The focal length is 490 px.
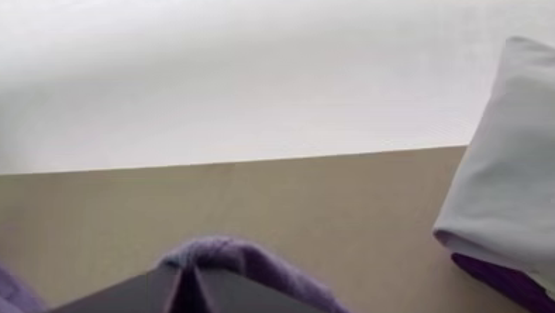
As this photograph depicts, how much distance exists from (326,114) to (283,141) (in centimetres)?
6.7

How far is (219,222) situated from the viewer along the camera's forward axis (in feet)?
1.569

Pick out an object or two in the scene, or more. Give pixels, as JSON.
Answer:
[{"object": "shirt", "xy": [233, 251]}]

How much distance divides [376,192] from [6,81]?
526 mm

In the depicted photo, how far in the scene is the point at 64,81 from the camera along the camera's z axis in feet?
1.941

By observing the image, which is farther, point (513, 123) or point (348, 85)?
point (348, 85)

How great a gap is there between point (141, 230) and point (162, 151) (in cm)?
16.6

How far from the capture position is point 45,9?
20.53 inches

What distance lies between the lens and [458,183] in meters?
0.310

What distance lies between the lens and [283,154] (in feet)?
1.965

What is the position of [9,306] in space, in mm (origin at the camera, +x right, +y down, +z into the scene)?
(-270, 159, 426)

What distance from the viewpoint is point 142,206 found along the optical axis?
1.732 feet

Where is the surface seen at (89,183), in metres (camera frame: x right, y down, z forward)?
(-0.242, 0.037, 0.594)

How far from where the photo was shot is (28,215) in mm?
578

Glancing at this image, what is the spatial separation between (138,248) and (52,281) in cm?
10.5

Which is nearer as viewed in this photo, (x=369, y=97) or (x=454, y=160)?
(x=454, y=160)

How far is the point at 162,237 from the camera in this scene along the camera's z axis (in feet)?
1.584

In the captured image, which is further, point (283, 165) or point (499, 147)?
point (283, 165)
